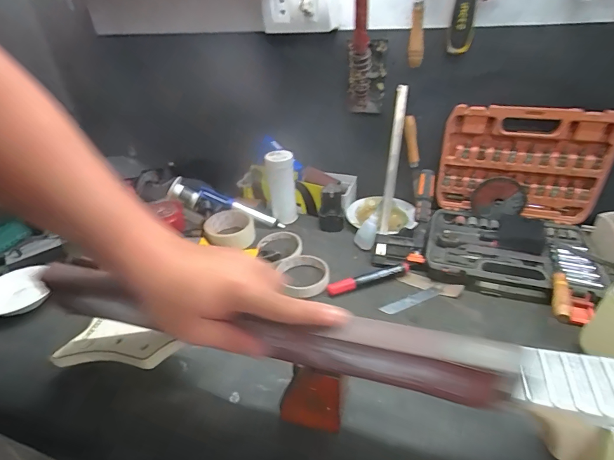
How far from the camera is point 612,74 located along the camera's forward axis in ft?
1.86

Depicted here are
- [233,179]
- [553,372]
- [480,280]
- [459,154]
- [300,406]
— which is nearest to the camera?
[553,372]

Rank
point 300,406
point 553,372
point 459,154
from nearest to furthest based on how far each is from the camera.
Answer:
point 553,372
point 300,406
point 459,154

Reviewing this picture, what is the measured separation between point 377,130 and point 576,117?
317 millimetres

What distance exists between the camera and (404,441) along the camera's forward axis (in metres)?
0.37

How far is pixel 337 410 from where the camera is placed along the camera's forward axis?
35.6cm

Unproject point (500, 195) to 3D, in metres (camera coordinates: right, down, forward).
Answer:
(0.349, -0.063, 0.649)

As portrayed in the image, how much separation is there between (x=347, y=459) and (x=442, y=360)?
168mm

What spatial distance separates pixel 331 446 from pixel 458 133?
21.04 inches

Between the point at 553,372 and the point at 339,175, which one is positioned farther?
the point at 339,175

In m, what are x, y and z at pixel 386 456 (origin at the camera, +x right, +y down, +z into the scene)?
(0.079, 0.225, 0.355)

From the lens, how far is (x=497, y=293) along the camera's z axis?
541 mm

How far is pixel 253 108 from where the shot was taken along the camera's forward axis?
82.2cm

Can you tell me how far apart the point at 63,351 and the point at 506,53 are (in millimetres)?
739

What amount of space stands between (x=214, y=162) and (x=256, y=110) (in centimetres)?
18.2

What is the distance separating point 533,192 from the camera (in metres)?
0.63

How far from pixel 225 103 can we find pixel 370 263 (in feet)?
1.66

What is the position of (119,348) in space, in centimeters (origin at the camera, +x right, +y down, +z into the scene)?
(-21.0, 13.3, 41.0)

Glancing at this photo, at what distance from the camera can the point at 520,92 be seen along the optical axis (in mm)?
608

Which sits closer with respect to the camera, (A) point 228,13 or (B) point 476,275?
(B) point 476,275

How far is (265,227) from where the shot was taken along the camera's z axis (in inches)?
28.03

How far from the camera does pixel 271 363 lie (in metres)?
0.46
